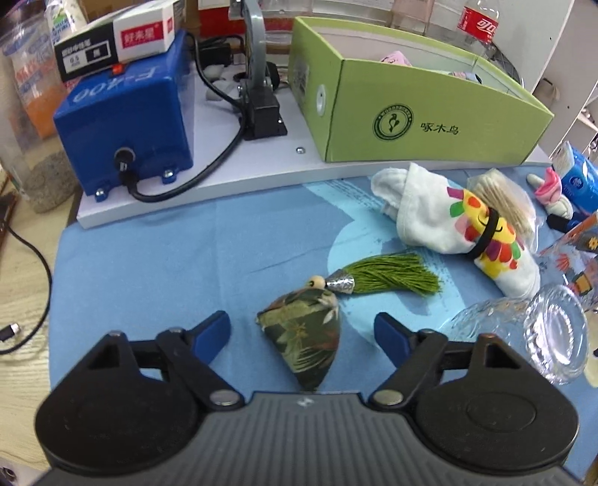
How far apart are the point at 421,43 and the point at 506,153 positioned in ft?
0.56

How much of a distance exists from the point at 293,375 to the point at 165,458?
0.363 ft

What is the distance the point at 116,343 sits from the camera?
0.07 meters

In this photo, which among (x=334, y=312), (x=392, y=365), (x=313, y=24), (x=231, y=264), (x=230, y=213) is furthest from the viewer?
(x=313, y=24)

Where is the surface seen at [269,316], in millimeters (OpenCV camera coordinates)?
(-20, 35, 142)

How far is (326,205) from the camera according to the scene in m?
0.21

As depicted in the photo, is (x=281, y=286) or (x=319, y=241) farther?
(x=319, y=241)

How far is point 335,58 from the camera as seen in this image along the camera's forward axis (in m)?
0.15

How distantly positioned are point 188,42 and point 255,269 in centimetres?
25.8

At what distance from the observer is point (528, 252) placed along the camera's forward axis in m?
0.17

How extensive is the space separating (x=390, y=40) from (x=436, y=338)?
32.8 centimetres

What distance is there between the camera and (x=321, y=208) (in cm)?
20.6

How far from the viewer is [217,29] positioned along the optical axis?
0.30 m

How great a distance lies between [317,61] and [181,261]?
0.581 ft

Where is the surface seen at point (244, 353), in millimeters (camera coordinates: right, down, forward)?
(-35, 58, 145)

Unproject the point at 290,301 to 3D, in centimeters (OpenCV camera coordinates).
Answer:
(-0.8, 2.6, 13.6)

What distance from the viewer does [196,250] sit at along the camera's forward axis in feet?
0.57

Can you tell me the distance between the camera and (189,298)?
0.516 ft

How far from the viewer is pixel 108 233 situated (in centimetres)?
17.2

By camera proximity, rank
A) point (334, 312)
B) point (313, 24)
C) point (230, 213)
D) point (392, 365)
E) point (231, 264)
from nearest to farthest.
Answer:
1. point (334, 312)
2. point (392, 365)
3. point (231, 264)
4. point (230, 213)
5. point (313, 24)

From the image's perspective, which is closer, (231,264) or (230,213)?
(231,264)

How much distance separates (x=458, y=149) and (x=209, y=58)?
32.3 cm

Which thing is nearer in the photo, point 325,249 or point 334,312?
point 334,312
